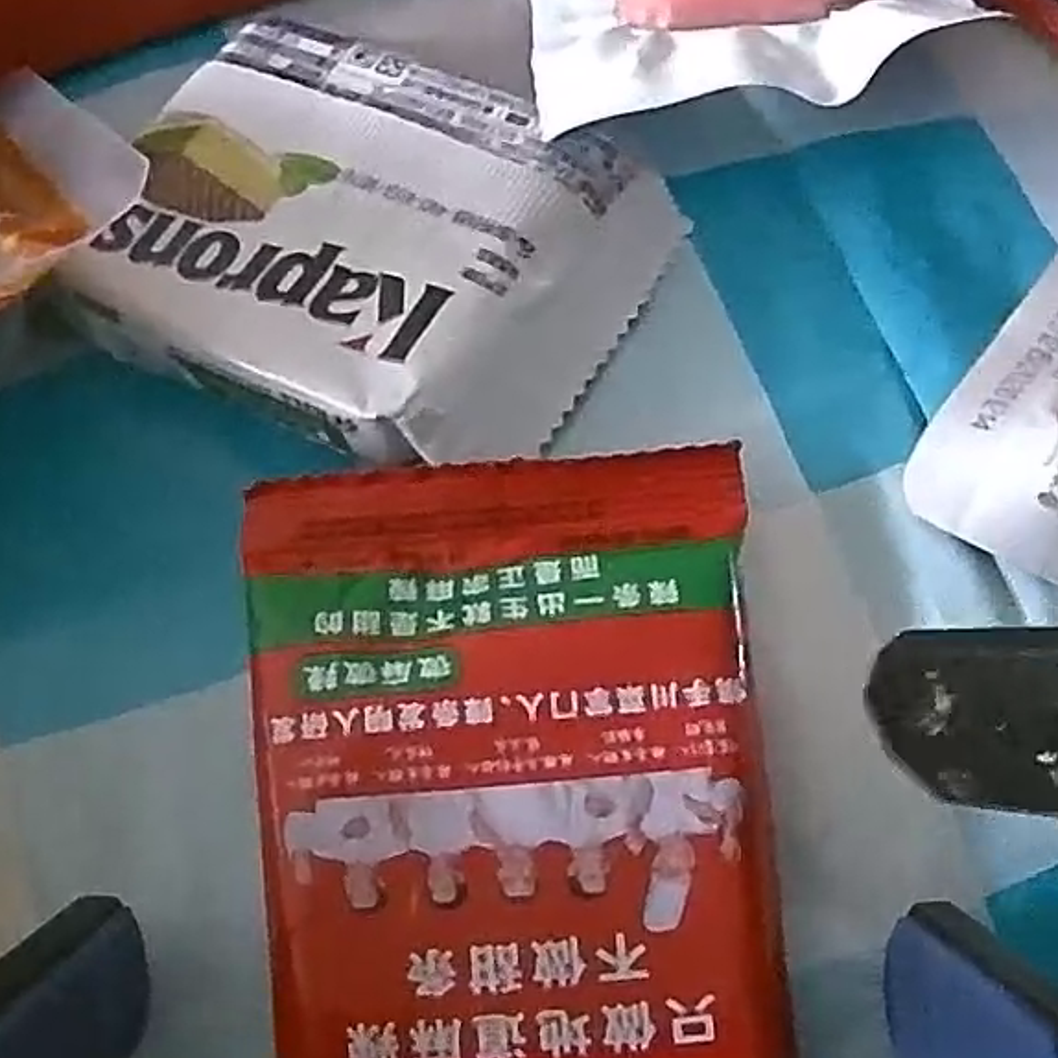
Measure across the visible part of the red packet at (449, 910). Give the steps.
Physical size ≈ 5.5 cm
Edges: (270, 923), (772, 887)
Size in the image = √((772 − 270)² + (923 − 887)²) = 503 px
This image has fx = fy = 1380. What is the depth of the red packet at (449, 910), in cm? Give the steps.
Depth = focal length × physical size ÷ size in the image = 1380 × 5.5 ÷ 503 = 15.1 cm
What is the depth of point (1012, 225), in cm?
19.1
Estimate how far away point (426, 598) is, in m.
0.159
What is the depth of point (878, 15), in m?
0.173
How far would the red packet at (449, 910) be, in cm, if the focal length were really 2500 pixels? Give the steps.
Depth = focal length × physical size ÷ size in the image = 2500 × 5.5 ÷ 503 = 27.3 cm
